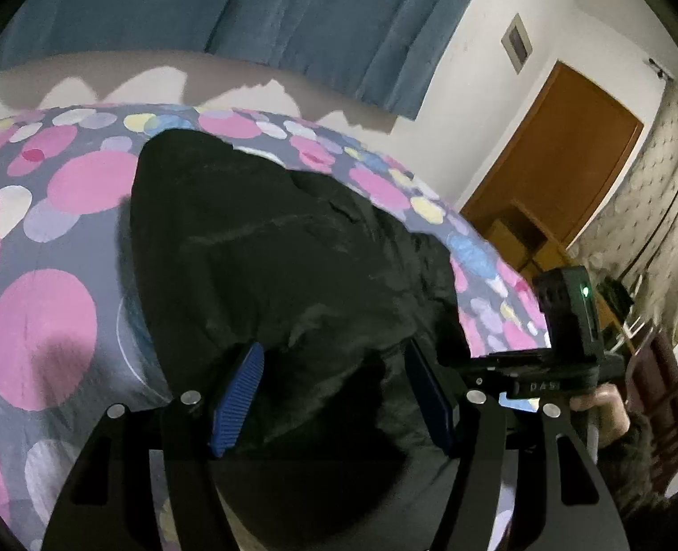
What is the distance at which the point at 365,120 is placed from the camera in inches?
40.28

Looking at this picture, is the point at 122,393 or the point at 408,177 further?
the point at 408,177

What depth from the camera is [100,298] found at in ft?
0.54

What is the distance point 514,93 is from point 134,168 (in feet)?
7.53

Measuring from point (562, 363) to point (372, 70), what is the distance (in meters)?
0.92

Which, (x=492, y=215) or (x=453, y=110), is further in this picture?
(x=492, y=215)

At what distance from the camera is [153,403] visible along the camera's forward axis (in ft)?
0.46

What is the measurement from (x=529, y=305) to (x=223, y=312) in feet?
2.28

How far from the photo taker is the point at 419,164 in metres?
1.48

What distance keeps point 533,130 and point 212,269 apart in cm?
243.4

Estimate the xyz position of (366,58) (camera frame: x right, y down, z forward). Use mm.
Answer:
(88, -675, 661)

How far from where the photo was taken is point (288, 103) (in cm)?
78.1

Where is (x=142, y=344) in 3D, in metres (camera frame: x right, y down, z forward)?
(-0.148, 0.052, 0.164)

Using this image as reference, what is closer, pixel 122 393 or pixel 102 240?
pixel 122 393

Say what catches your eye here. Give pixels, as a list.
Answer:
- big black puffy jacket (291, 271)

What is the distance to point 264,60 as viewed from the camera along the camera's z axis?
1.801 ft

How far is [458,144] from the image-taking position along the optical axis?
152.5cm

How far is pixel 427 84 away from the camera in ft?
2.98
